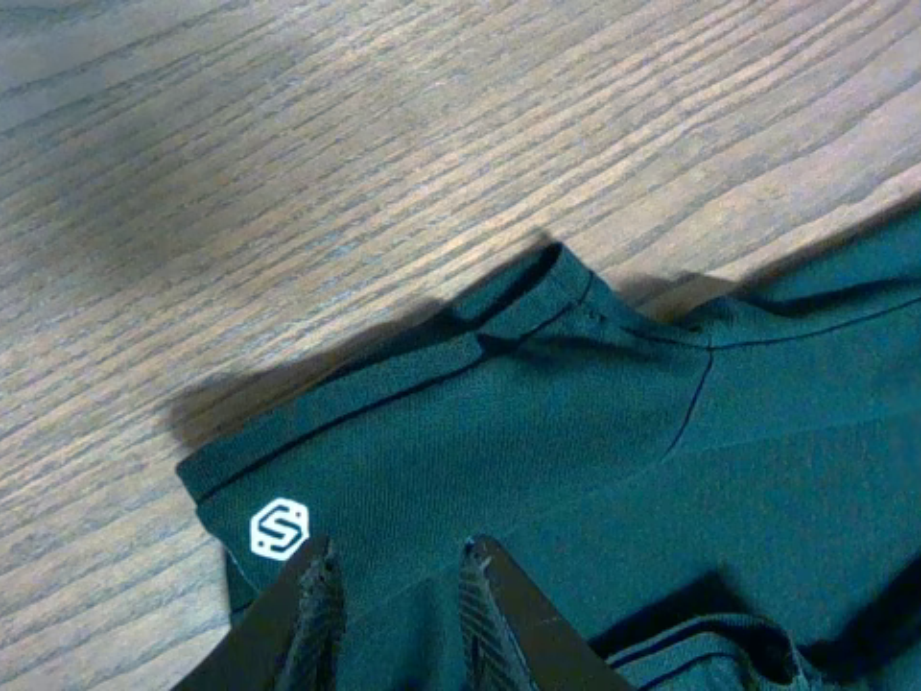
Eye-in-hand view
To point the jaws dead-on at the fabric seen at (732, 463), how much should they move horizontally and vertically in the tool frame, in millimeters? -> Move the gripper 125 mm right and 71 mm down.
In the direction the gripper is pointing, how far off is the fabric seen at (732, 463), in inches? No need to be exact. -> 5 in ahead.
